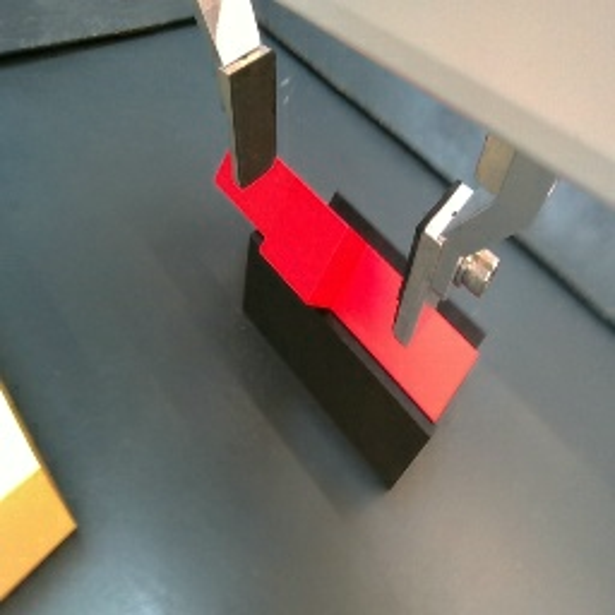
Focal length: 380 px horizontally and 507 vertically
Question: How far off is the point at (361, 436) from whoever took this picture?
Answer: 7.9in

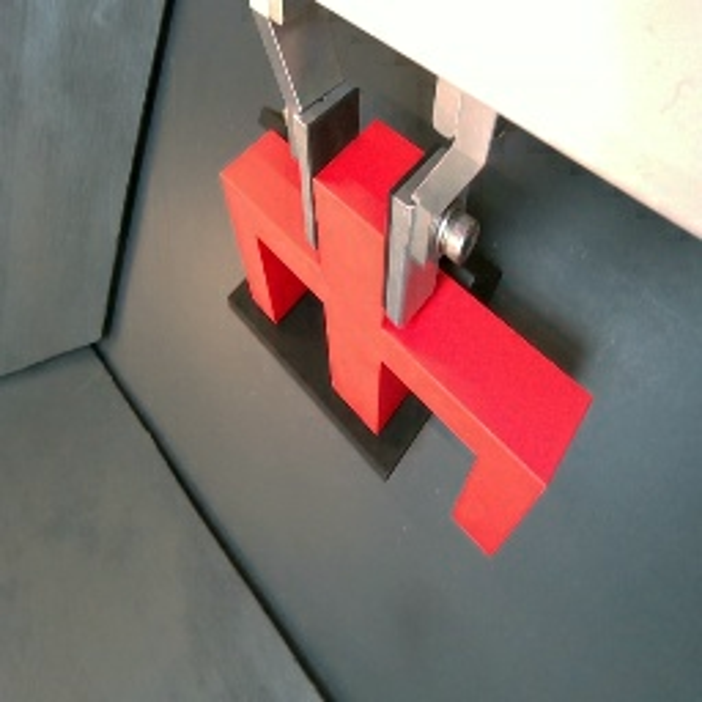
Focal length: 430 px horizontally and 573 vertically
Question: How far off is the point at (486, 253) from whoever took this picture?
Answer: 8.1in

